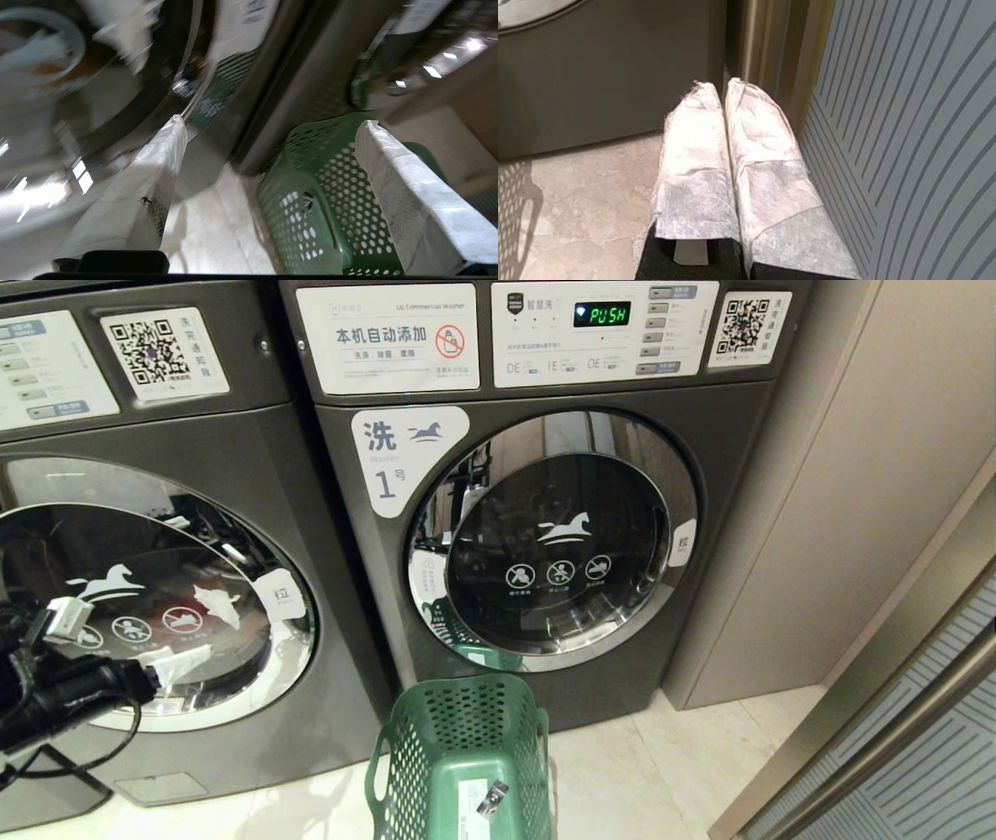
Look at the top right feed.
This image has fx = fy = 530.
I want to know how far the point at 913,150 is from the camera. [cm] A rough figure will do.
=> 31 cm.
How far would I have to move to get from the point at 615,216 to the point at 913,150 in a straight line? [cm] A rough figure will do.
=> 62 cm.
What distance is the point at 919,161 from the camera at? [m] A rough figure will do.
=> 0.31 m.
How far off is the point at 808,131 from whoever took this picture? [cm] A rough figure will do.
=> 46 cm.
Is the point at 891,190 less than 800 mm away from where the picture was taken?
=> Yes.
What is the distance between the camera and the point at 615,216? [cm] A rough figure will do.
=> 84 cm.
